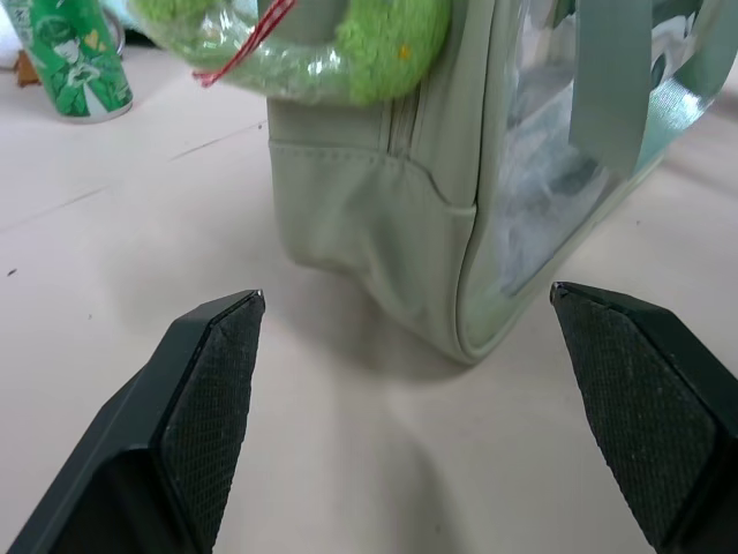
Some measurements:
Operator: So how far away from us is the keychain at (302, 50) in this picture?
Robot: 11.6 cm.
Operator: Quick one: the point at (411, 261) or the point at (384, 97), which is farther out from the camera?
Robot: The point at (411, 261).
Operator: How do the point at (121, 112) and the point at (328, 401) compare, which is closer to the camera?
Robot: The point at (328, 401).
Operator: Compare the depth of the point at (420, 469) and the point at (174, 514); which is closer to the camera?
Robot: The point at (174, 514).
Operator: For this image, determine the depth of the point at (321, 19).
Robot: 11.4 cm.
